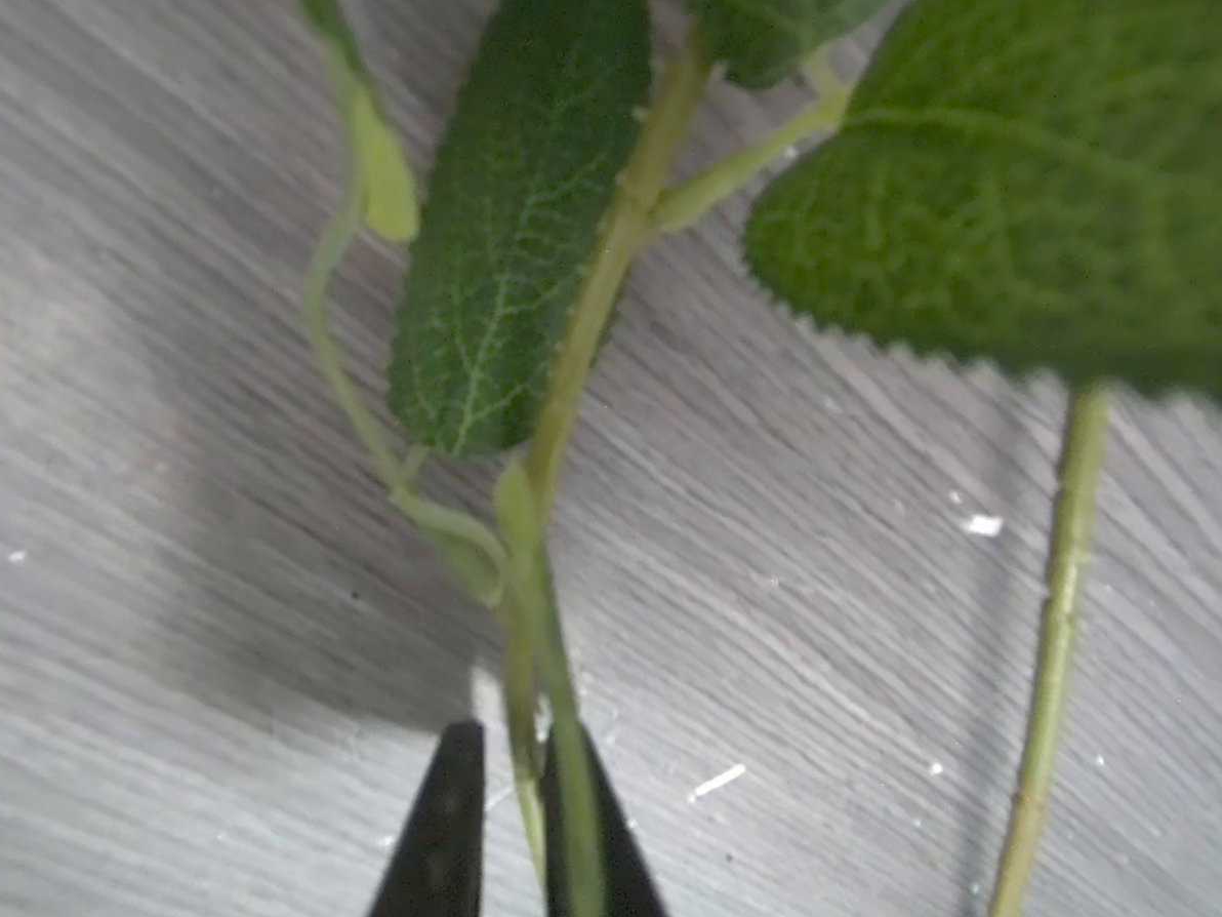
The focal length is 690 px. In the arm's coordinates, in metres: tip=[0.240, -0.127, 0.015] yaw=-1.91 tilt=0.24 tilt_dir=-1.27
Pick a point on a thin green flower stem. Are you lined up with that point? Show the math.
Thin green flower stem: at (1074, 510)
Where the gripper would land: (497, 744)
Gap right in the image ~ 0.094 m
Gap up in the image ~ 0.023 m
Image right, in the arm's axes = (cos(yaw), sin(yaw)) = (cos(-1.91), sin(-1.91)) = (-0.333, -0.943)
Image up, in the arm's axes = (-sin(yaw), cos(yaw)) = (0.943, -0.333)
Move = gap right * image right + gap up * image up = 0.094 * (-0.333, -0.943) + 0.023 * (0.943, -0.333) = (-0.010, -0.096) m
Target = tip + move = (0.240, -0.127) + (-0.010, -0.096) = (0.230, -0.223) m
Distance to move = sqrt((-0.010)**2 + (-0.096)**2) = 0.097 m
Lined up (within 0.02 m)? 0.097 >= 0.02, so no
